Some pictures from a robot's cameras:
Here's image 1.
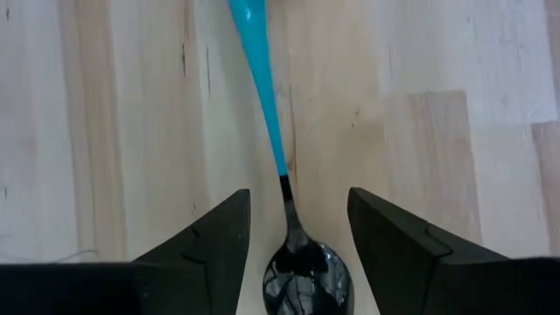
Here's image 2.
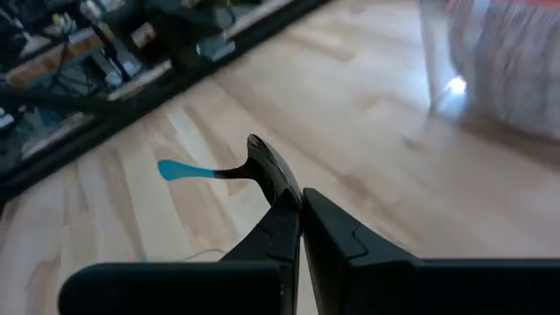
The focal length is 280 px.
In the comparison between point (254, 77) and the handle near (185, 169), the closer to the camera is the handle near (185, 169).
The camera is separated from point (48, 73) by 1.29 m.
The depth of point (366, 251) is 0.06 m.
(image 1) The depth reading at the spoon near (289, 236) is 0.14 m.
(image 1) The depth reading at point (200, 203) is 0.15 m.
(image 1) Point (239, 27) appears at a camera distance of 0.14 m.
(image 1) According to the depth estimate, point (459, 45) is 0.14 m from the camera.
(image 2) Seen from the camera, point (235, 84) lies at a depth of 0.45 m.
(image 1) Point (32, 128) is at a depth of 0.15 m.
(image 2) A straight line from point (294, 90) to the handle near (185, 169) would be 0.18 m long.
